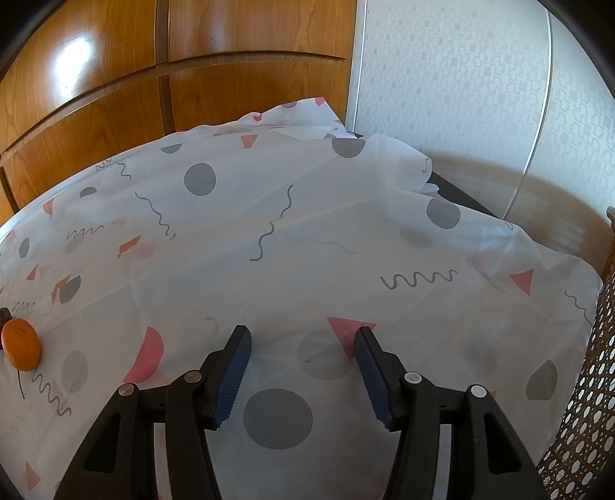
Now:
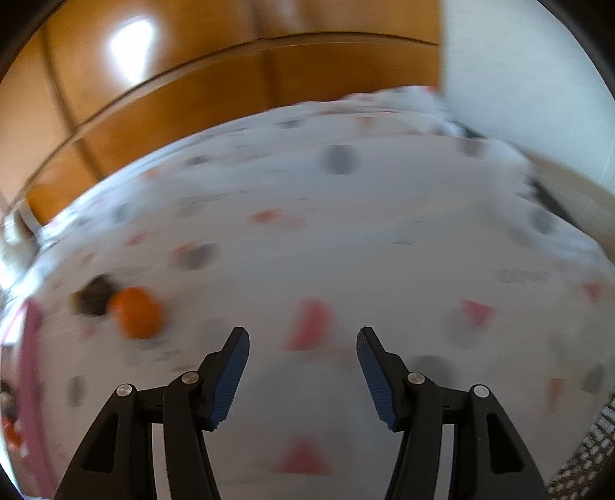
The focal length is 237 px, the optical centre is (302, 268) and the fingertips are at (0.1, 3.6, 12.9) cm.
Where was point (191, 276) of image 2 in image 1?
[63, 309]
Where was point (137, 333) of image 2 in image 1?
[21, 365]
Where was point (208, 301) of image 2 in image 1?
[71, 334]
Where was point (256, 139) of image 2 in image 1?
[139, 167]
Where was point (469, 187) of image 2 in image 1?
[351, 190]
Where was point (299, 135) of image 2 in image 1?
[176, 158]
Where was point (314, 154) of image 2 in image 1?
[182, 176]
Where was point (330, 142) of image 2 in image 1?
[193, 162]
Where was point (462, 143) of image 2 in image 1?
[342, 143]
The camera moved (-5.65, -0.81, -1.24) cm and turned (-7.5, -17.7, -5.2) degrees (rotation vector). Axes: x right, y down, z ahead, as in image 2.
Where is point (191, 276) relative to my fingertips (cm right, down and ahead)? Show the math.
Match in image 1: (63, 309)
Lens distortion: too large to triangulate
Estimated depth ~ 17.8 cm
Right of the camera ~ -9.0 cm
Down from the camera ~ 0.6 cm
Offset = (right, down, depth) - fingertips = (-9.0, 0.6, 17.8) - (0.1, 3.6, 12.9) = (-9.1, -3.0, 4.9) cm
Between the fingers? no
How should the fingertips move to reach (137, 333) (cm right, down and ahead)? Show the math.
Match in image 1: (21, 365)
Lens distortion: too large to triangulate
Estimated depth ~ 13.5 cm
Right of the camera ~ -11.8 cm
Down from the camera ~ 4.7 cm
Offset = (right, down, depth) - fingertips = (-11.8, 4.7, 13.5) - (0.1, 3.6, 12.9) = (-11.9, 1.1, 0.6) cm
Between the fingers? no
